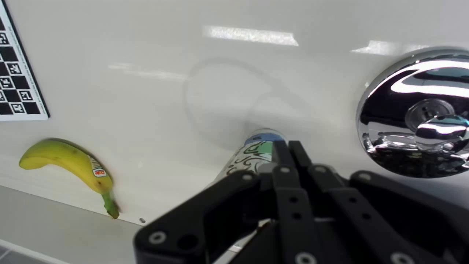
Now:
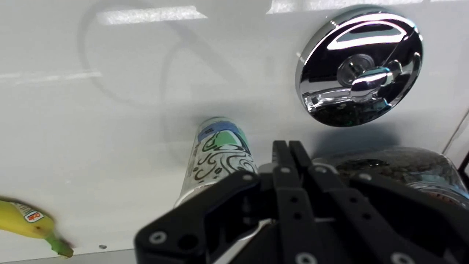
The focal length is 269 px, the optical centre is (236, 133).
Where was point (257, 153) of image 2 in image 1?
hidden
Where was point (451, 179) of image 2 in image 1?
out of view
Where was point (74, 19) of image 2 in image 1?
[172, 15]
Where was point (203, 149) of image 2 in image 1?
[244, 152]
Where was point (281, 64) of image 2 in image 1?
[345, 91]
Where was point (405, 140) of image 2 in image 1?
out of view
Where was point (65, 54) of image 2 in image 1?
[158, 43]
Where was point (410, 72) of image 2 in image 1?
out of view
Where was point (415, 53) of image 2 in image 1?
out of view
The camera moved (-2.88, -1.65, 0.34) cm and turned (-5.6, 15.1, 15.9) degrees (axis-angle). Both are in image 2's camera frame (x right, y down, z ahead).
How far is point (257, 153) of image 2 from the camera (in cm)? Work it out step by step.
Same point in image 1: hidden, so can't triangulate
Depth ≈ 35.3 cm
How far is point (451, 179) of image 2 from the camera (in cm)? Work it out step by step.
Same point in image 1: out of view, so can't triangulate
Depth ≈ 26.4 cm
